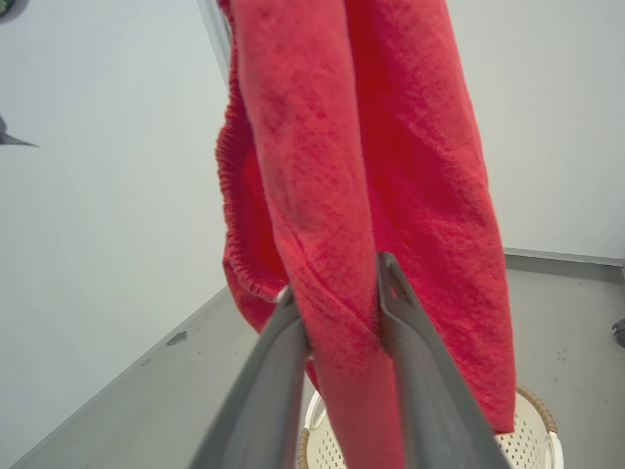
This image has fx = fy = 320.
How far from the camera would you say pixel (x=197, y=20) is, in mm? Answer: 768 millimetres, roughly.
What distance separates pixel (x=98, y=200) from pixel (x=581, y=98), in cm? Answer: They're about 96.4 centimetres apart.
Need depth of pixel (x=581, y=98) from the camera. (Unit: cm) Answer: 54.4 centimetres.
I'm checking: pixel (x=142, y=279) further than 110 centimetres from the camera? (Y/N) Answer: N
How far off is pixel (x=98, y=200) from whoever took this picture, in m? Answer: Somewhere near 0.676 metres.
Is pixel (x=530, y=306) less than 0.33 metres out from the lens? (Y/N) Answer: N
